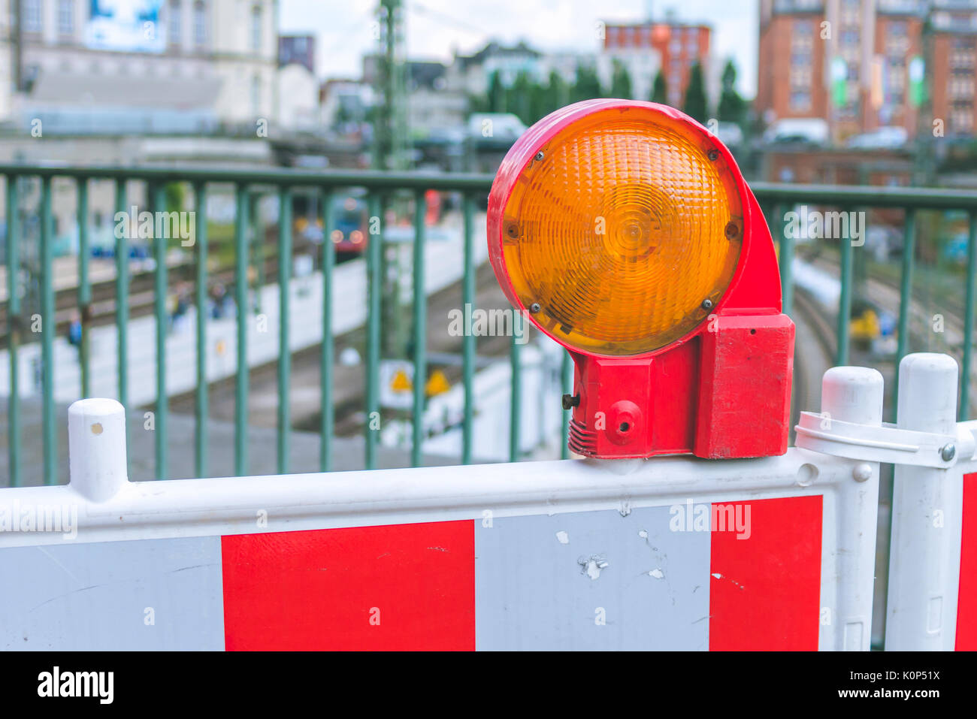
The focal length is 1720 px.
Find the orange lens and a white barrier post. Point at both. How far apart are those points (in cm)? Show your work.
Orange lens: at (624, 231), depth ≈ 126.9 cm
White barrier post: at (927, 514), depth ≈ 136.3 cm
Gap across the image ≈ 32.9 cm
Depth gap = 136.3 - 126.9 = 9.4 cm
Straight-line distance = √(gap across the image² + depth gap²) = √(32.9² + 9.4²) = 34.2 cm
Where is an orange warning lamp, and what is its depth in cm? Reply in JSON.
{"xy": [645, 282], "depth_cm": 128.6}
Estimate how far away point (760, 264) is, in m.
1.329
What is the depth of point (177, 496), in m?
1.233
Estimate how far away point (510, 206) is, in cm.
126.7
